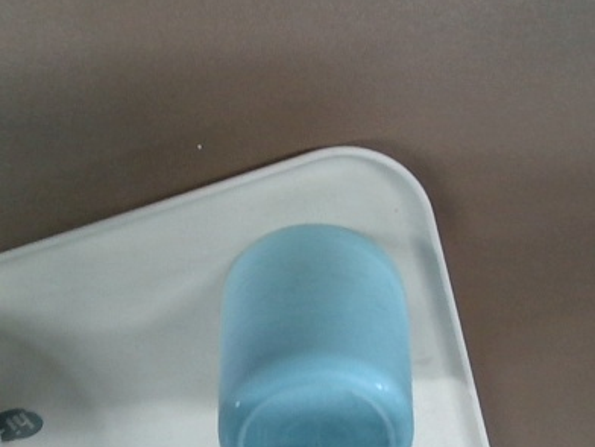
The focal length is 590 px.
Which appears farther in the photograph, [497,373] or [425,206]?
[497,373]

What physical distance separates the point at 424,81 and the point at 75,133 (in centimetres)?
12.9

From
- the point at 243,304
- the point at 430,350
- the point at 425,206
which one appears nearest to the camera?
the point at 243,304

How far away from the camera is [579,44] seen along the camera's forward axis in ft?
0.69

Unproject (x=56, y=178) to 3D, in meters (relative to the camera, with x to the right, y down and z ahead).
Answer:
(-0.091, -0.017, 0.226)

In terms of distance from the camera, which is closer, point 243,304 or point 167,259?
point 243,304

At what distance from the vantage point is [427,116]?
21.8cm

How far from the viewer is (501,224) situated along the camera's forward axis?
0.760 feet

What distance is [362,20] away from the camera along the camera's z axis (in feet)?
0.68

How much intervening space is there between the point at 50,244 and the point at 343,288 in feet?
0.39

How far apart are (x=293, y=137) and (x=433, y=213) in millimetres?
60

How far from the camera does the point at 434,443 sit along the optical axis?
0.26 m

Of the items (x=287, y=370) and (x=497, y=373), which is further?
(x=497, y=373)

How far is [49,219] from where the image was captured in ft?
0.76

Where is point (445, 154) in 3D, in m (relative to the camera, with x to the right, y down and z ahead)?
(0.056, -0.026, 0.223)

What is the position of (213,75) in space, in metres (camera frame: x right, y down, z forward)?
(-0.030, -0.052, 0.214)

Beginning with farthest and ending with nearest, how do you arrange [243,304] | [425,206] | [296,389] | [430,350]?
1. [430,350]
2. [425,206]
3. [243,304]
4. [296,389]

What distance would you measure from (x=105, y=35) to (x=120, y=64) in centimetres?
1.0

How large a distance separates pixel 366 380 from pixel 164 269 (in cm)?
10.9

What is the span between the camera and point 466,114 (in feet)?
0.72

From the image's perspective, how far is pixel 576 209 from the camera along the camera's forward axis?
0.753 ft

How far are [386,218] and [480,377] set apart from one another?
8.8 cm

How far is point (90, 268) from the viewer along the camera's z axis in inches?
9.29
